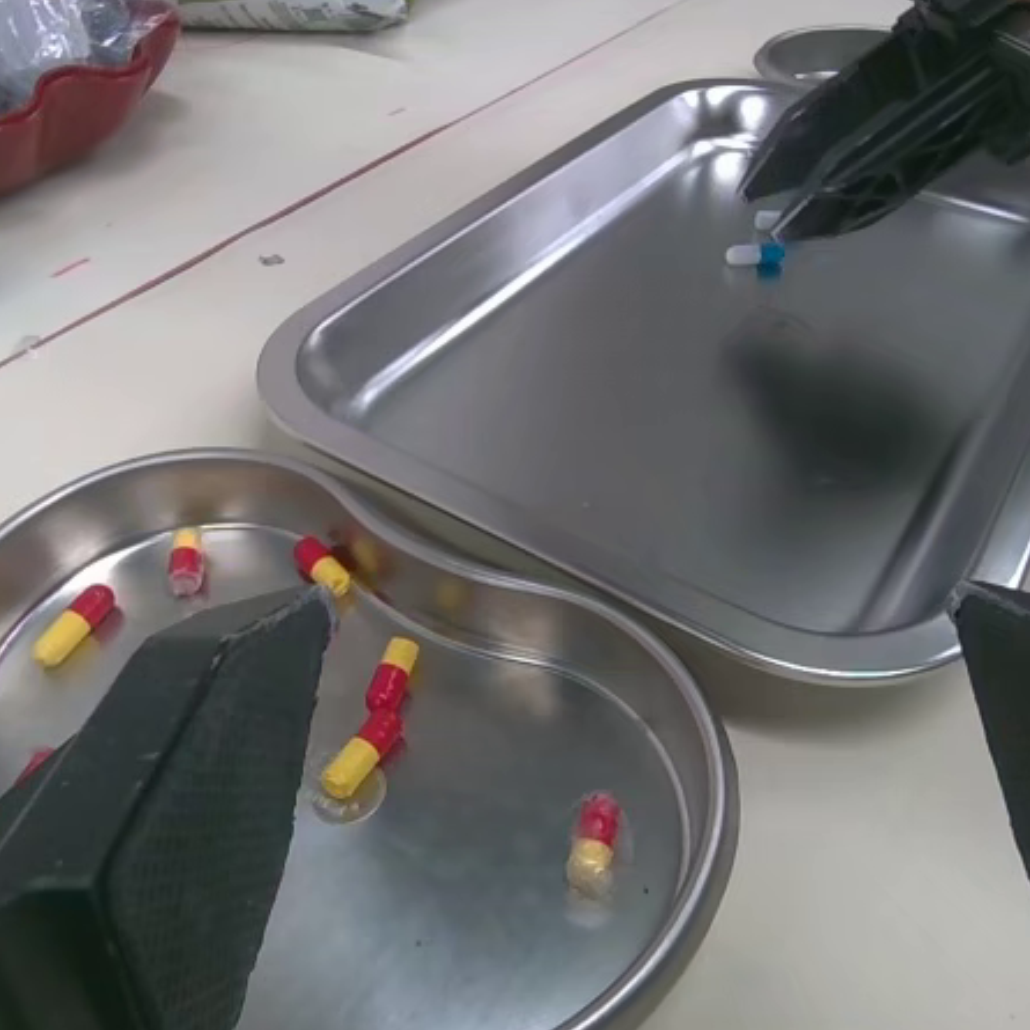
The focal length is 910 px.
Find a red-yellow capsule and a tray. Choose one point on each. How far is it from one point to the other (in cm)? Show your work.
Red-yellow capsule: at (91, 605), depth ~ 21.1 cm
Tray: at (776, 461), depth ~ 26.1 cm
Gap across the image ~ 17.5 cm
Depth gap = 26.1 - 21.1 = 5.0 cm
Straight-line distance = sqrt(gap across the image**2 + depth gap**2) = sqrt(17.5**2 + 5.0**2) = 18.2 cm
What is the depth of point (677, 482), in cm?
25.4
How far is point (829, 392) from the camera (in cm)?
28.5
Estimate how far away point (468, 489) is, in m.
0.220
